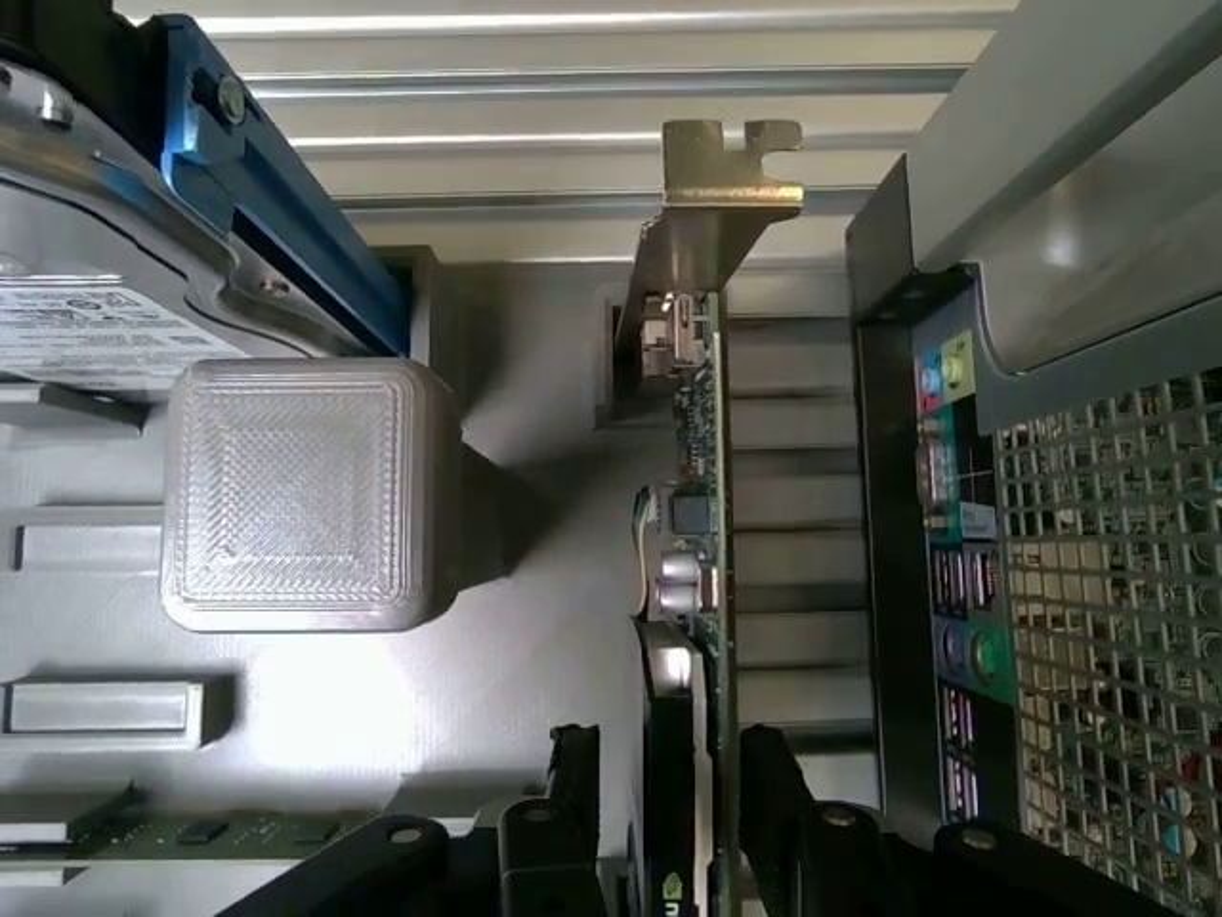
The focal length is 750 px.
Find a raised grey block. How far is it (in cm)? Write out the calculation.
Position in the image: (296, 497)
Endpoints: (313, 360), (313, 631)
Size in pixels = 631 − 360 = 271 px
True size ≈ 2.8 cm
Depth = focal length × true size / size in pixels = 750 × 2.8 / 271 = 7.7 cm
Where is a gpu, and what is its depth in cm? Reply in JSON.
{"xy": [690, 554], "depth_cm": 14.4}
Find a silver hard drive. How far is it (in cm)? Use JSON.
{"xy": [105, 323], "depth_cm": 13.9}
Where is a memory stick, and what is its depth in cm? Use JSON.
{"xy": [174, 835], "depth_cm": 19.1}
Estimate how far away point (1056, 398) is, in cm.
14.4
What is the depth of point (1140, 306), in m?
0.12
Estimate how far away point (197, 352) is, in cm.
15.9
